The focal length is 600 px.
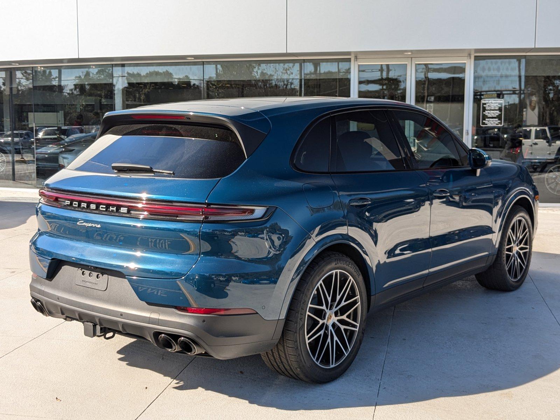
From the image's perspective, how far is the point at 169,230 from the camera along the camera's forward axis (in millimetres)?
3133

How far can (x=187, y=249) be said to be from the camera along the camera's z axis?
3.12 meters

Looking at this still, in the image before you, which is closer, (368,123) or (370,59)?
(368,123)

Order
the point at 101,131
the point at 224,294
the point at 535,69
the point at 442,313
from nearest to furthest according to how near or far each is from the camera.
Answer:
the point at 224,294 → the point at 101,131 → the point at 442,313 → the point at 535,69

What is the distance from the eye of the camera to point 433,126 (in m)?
5.07

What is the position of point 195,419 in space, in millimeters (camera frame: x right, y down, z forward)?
(-468, 1163, 3332)

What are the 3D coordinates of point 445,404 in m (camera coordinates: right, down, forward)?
(0.97, 1.14, 3.50)

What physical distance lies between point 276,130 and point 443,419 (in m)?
1.89

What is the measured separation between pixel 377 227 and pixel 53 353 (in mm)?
2457

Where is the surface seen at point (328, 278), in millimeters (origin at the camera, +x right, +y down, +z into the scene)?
(296, 418, 3658)

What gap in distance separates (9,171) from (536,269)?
1264 cm

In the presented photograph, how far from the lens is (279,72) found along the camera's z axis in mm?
12875

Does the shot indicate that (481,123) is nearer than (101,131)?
No

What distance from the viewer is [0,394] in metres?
3.65

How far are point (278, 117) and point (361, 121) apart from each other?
34.7 inches

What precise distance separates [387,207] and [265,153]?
1.10 meters

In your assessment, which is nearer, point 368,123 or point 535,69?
point 368,123

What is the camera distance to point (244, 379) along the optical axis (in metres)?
3.84

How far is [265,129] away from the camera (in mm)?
3494

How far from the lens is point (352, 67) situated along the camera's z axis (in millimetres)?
12398

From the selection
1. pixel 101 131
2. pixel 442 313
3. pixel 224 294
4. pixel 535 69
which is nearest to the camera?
pixel 224 294

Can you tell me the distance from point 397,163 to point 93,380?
257 cm

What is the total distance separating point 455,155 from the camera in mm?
5109
